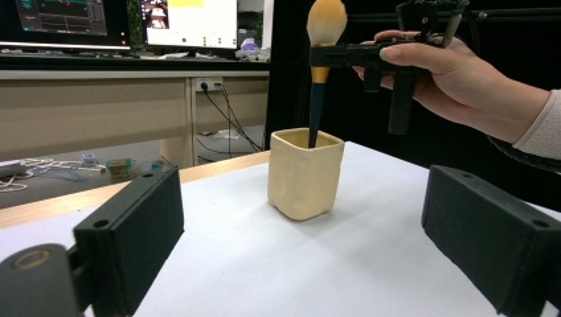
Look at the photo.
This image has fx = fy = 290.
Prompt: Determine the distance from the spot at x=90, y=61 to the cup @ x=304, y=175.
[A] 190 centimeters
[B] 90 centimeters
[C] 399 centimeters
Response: B

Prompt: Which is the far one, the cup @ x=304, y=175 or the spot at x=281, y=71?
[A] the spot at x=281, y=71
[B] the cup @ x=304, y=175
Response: A

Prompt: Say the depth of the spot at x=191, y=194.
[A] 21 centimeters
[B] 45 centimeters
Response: B

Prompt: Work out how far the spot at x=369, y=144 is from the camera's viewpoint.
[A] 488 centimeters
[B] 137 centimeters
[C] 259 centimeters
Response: B

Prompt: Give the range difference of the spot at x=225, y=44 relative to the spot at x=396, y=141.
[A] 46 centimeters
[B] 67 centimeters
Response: B

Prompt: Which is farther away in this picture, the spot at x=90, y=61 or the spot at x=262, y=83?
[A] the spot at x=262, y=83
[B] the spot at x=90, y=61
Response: A

